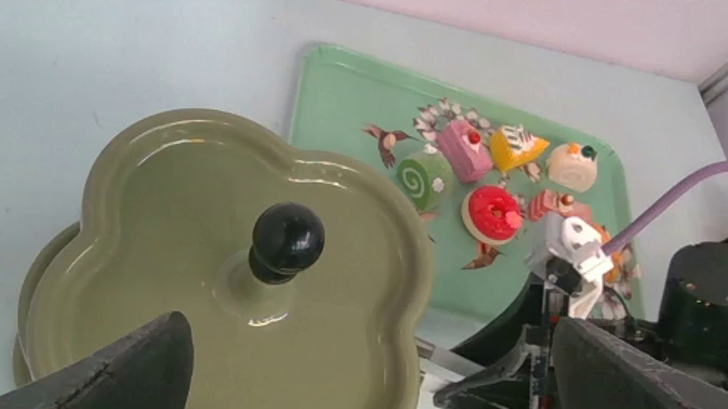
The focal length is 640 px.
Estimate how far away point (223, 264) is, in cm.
31.1
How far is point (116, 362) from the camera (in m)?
0.11
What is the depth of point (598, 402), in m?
0.12
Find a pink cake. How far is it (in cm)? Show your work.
Position in the image: (461, 147)
Opposite edges: (449, 125), (481, 175)
Size in the image = sqrt((481 - 449)^2 + (175 - 125)^2) = 59 px
Actual size: about 6.9 cm
Distance from the camera = focal length * actual size / size in the image = 640 * 6.9 / 59 = 74.8 cm
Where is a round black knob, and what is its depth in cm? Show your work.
Position in the image: (286, 243)
Opposite edges: (286, 203), (286, 280)
Size in the image = 280 - 203 = 77 px
Actual size: about 3.2 cm
Distance from the camera = focal length * actual size / size in the image = 640 * 3.2 / 77 = 26.6 cm
